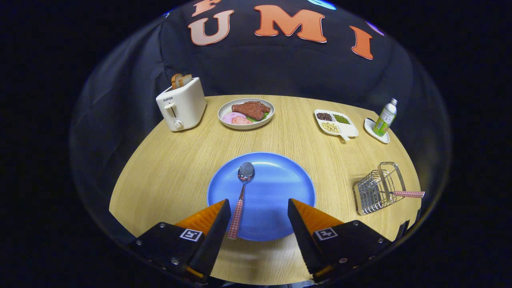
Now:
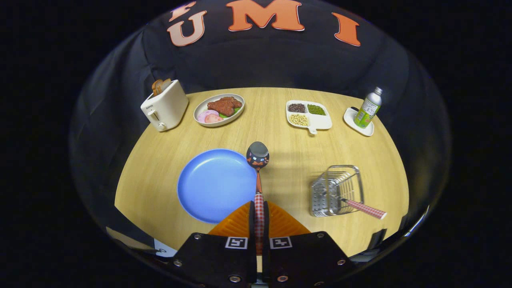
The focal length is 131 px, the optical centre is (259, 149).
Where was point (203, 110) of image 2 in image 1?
[227, 112]
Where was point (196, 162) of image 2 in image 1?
[232, 166]
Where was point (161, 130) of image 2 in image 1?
[175, 129]
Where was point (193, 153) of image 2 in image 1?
[222, 157]
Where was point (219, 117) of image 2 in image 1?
[248, 120]
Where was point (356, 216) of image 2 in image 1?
[389, 210]
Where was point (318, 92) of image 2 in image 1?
[336, 104]
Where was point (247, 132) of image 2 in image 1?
[281, 137]
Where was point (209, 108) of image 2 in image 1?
[233, 110]
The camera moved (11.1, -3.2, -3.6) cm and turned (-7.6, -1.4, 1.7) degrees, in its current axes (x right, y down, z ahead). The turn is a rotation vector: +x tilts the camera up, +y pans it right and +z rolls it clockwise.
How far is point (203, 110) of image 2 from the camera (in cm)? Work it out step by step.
Match in image 1: (227, 112)
Lens distortion: too large to triangulate
Depth by eye ≈ 48.3 cm
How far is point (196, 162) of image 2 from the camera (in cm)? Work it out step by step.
Match in image 1: (232, 166)
Lens distortion: too large to triangulate
Depth by eye ≈ 31.9 cm
